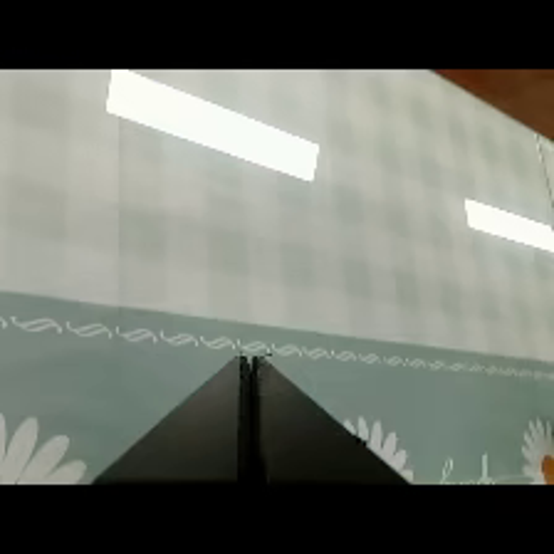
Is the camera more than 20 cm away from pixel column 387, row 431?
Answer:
Yep.
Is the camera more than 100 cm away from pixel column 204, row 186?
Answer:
Nope.
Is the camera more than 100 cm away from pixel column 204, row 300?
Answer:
Nope.
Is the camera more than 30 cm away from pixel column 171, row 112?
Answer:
Yep.
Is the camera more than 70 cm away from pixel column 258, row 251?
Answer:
Nope.
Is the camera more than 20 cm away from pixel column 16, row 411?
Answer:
Yep.
